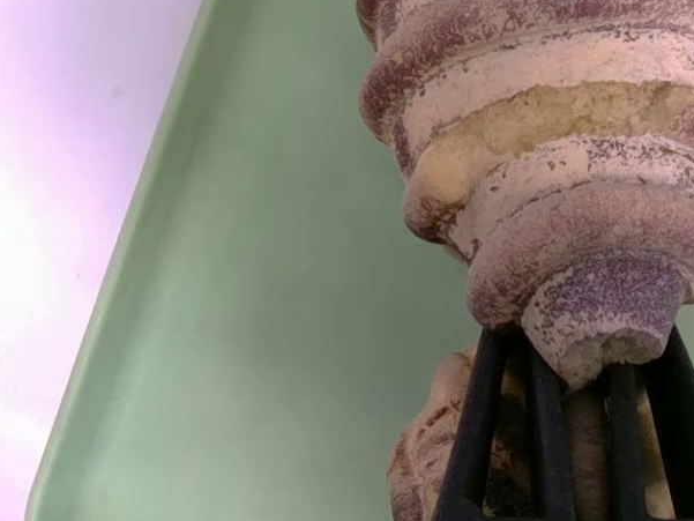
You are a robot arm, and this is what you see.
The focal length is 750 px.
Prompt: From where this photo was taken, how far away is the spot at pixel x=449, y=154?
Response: About 9.8 centimeters.

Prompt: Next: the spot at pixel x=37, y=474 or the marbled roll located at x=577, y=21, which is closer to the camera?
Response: The marbled roll located at x=577, y=21.

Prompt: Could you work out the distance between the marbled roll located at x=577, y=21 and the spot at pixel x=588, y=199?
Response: About 2.3 centimeters.

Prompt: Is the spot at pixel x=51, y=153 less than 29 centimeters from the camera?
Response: Yep.

